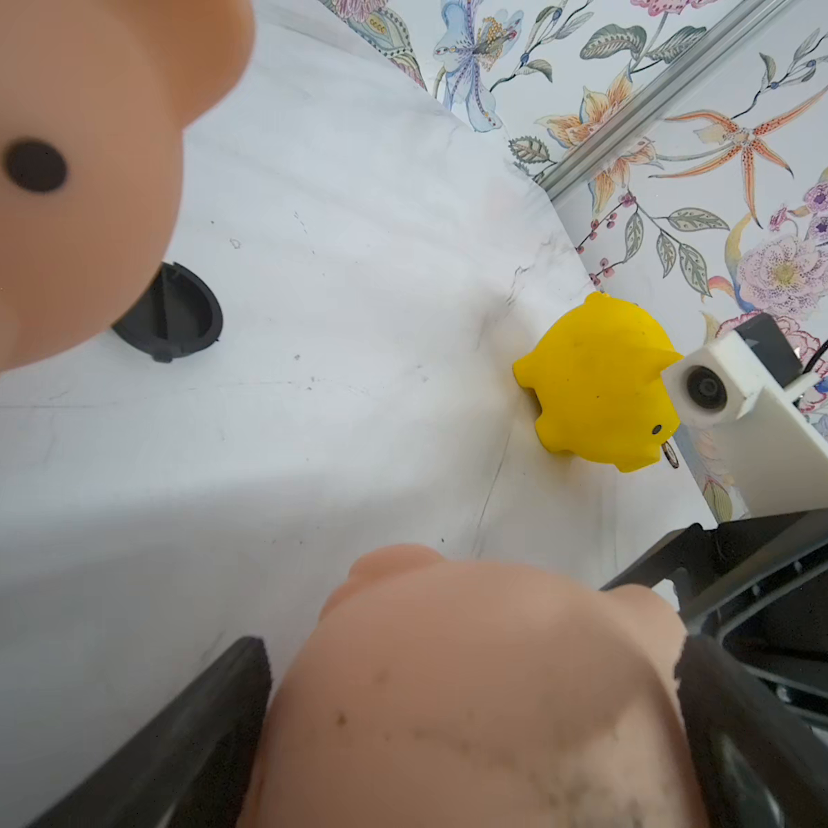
Depth reading at the piggy bank @ (474,700), in cm? Roughly is fine. Write numbers in words.
Answer: Seven centimetres
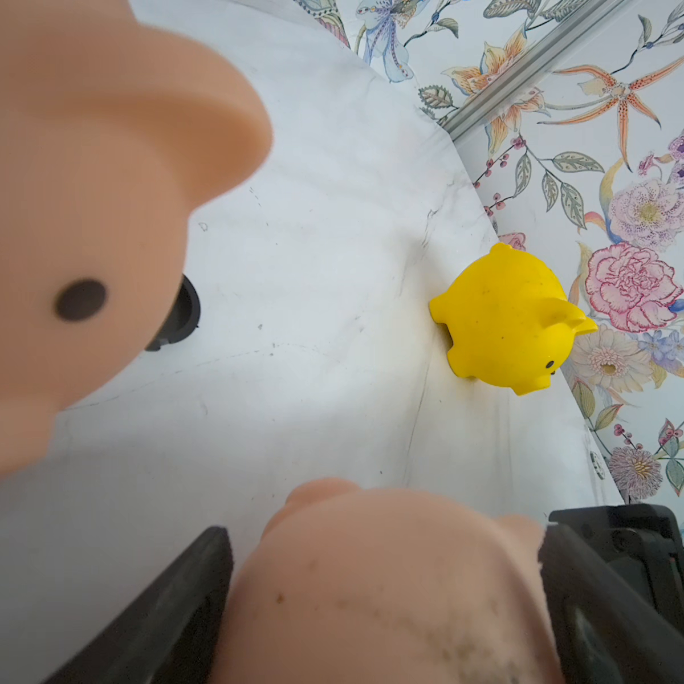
Depth reading at the piggy bank @ (508,314), in cm? Roughly is fine. Write numbers in words.
Answer: Thirty centimetres
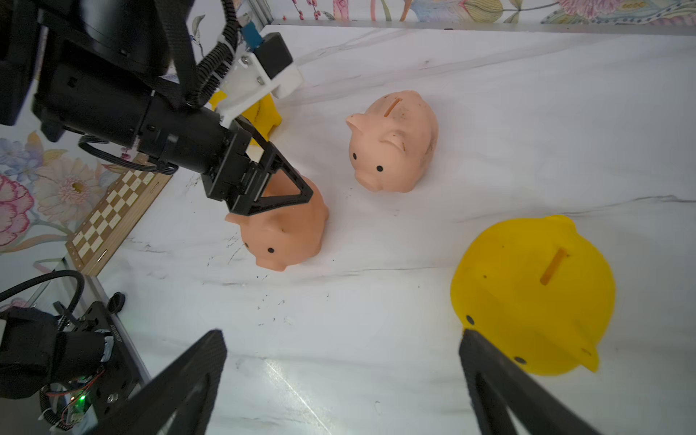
Depth reading at the peach-pink piggy bank @ (281,233), in cm? Roughly is fine. Write numbers in words.
Answer: Twenty-five centimetres
